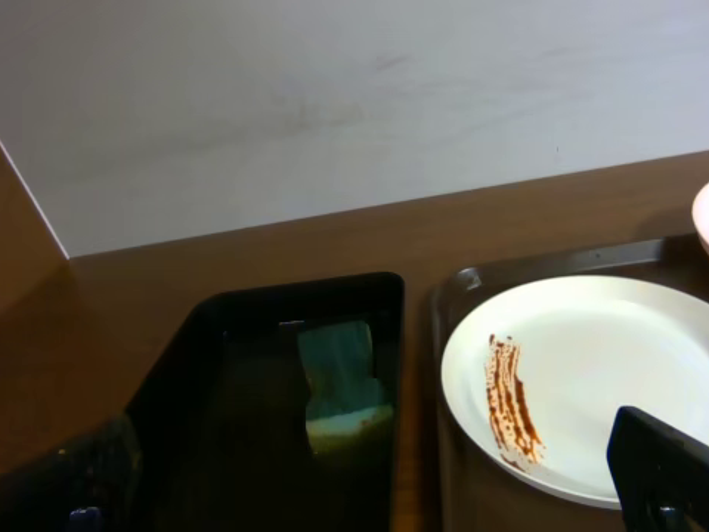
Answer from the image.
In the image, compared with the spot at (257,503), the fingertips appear higher.
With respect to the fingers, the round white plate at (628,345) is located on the right.
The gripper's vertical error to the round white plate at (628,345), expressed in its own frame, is 118 mm down.
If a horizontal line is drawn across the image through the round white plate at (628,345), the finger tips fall below it.
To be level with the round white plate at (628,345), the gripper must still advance 197 mm.
